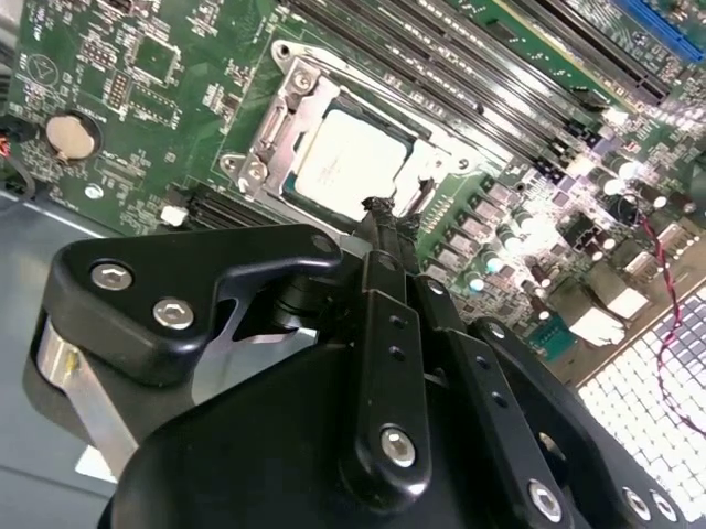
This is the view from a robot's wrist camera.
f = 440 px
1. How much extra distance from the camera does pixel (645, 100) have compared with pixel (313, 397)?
Roughly 4.4 inches
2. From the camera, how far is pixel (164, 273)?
Roughly 3.1 inches
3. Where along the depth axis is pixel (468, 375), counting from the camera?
Roughly 3.4 inches
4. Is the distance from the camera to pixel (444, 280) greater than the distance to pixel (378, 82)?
Yes
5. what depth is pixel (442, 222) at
Roughly 8.7 inches
